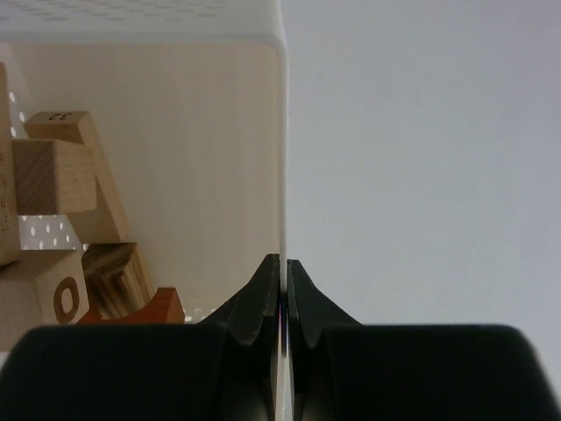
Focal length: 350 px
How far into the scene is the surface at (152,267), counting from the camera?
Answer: Around 23.4 cm.
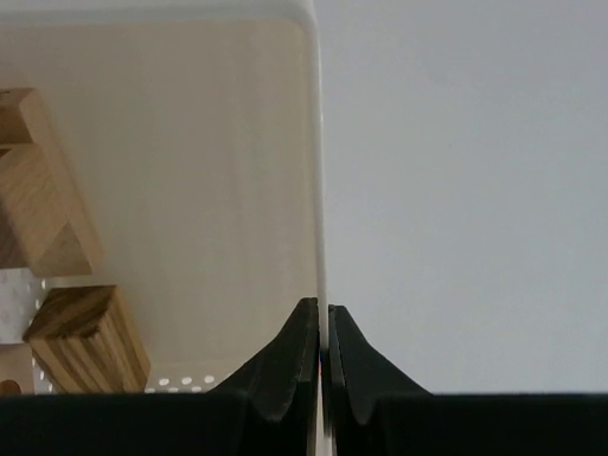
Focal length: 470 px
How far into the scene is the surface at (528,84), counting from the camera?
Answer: Around 55.9 cm.
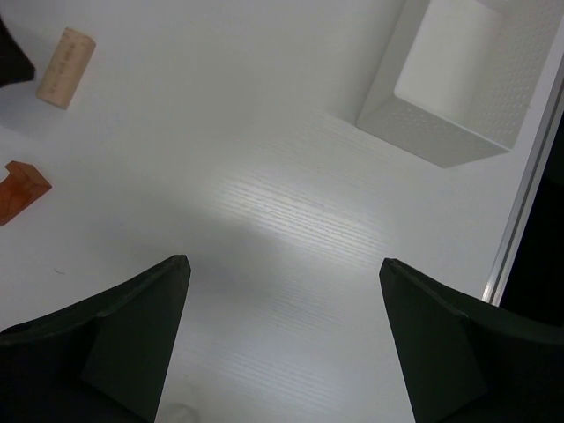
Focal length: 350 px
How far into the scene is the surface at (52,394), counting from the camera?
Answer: Around 6.4 cm.
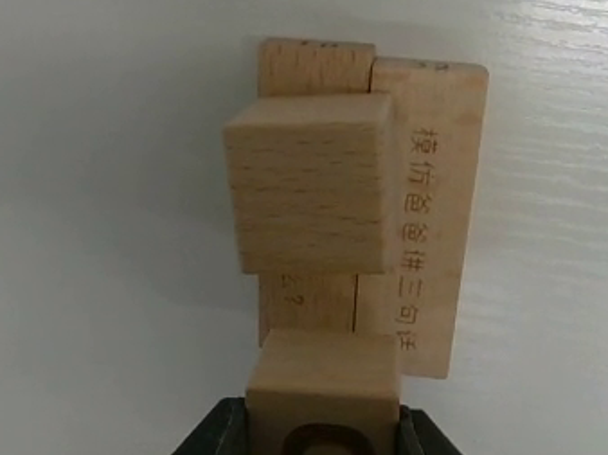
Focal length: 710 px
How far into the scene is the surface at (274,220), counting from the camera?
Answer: Around 13.7 cm.
